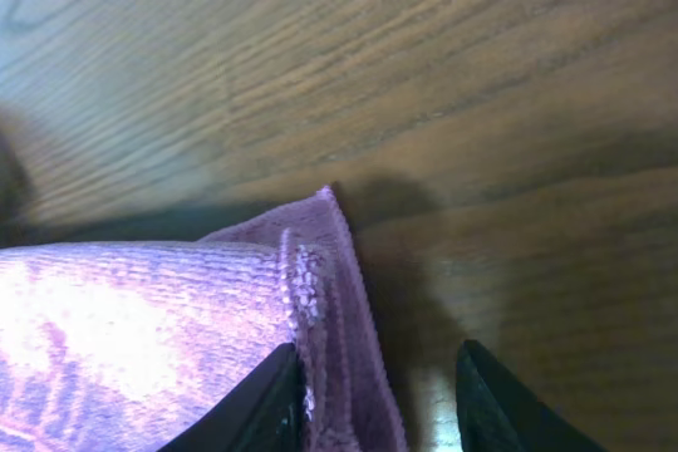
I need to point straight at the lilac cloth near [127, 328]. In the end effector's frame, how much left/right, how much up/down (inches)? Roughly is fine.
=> left by 4 inches, down by 1 inch
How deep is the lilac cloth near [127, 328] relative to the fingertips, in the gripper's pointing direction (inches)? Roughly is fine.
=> about 2 inches
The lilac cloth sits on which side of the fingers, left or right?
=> left
